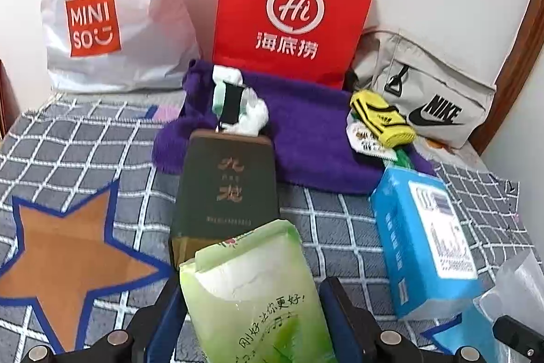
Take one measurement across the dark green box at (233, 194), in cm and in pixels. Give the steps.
True span: about 7.8 cm
Endpoints: (175, 200), (276, 190)
Span in the image = sqrt((276 - 175)^2 + (200 - 190)^2) = 101 px
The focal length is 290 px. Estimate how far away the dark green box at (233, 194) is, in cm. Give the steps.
Depth = focal length * true span / span in the image = 290 * 7.8 / 101 = 22.4 cm
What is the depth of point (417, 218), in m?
0.243
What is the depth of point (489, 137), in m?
0.581
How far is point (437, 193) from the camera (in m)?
0.273
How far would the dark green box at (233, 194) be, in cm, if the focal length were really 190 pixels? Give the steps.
Depth = focal length * true span / span in the image = 190 * 7.8 / 101 = 14.7 cm
